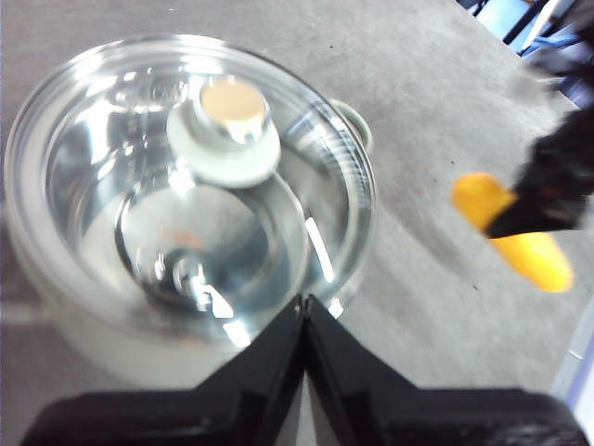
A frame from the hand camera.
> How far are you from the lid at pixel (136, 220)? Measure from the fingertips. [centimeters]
about 25.0 centimetres
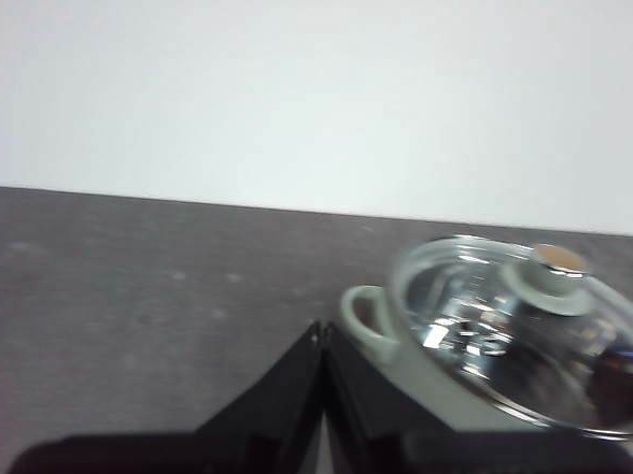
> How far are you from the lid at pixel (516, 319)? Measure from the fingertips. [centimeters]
about 30.6 centimetres
